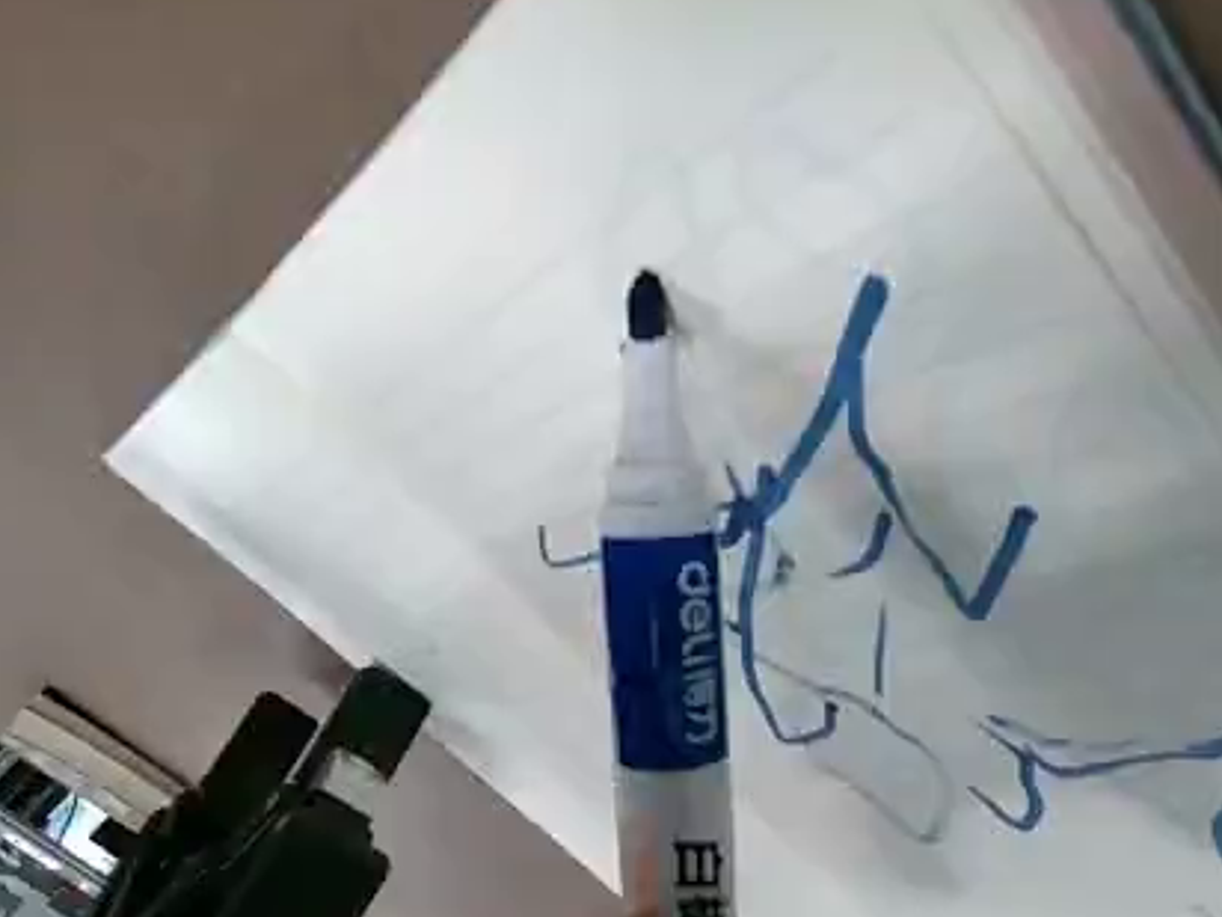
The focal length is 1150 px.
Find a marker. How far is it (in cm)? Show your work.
Position in the image: (656, 511)
Edges: (619, 778), (728, 772)
Size in the image = √((728 − 619)² + (778 − 772)²) = 109 px
Physical size ≈ 1.3 cm
Depth = focal length × physical size ÷ size in the image = 1150 × 1.3 ÷ 109 = 13.7 cm
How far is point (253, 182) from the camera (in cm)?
17.6
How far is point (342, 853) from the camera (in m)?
0.270
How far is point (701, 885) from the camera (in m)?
0.134
